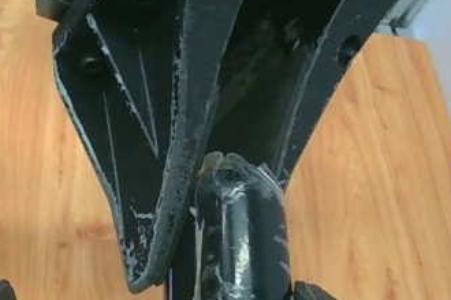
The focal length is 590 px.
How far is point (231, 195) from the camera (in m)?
0.15
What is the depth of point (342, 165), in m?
0.63
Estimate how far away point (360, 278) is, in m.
0.56
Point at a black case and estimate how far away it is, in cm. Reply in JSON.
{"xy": [233, 288], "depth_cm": 13.6}
